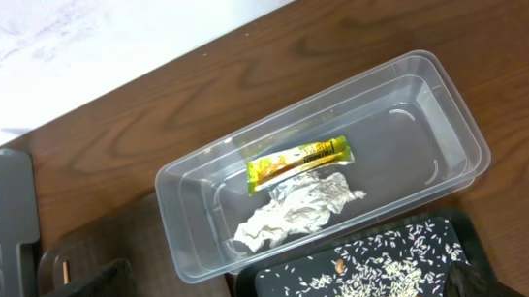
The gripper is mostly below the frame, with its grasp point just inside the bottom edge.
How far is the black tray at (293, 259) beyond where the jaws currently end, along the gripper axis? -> Roughly 242 millimeters.
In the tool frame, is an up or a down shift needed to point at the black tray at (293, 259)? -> Down.
